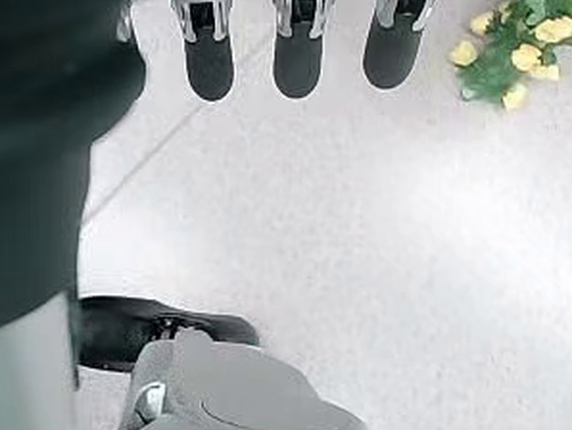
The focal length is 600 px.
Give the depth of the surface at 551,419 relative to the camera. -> About 58.7 cm.
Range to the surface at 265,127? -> About 61.3 cm.
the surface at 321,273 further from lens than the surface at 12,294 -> Yes.
